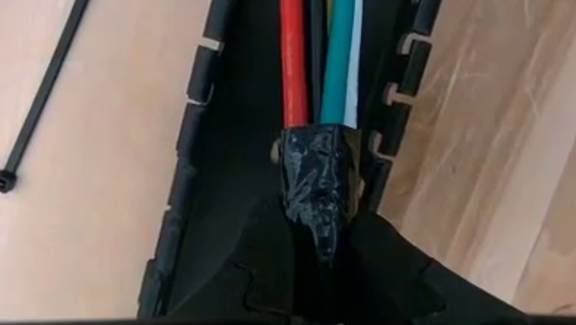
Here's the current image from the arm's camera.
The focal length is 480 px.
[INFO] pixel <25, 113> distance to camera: 16cm
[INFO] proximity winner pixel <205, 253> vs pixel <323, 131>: Pixel <323, 131>
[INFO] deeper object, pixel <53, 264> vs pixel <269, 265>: Pixel <53, 264>
